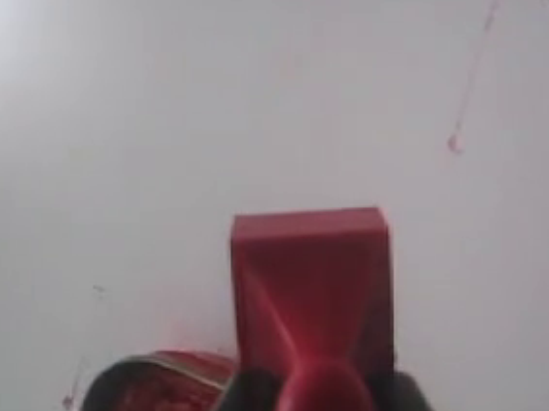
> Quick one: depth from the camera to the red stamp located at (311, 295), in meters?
0.110 meters.
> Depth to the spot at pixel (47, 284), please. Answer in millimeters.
294 millimeters.
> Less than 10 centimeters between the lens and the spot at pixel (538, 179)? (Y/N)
N.
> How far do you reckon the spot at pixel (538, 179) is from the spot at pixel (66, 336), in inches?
6.0 inches.
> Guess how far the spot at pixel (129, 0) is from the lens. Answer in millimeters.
280 millimeters.
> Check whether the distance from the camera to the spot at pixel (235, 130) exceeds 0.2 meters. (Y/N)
Y.
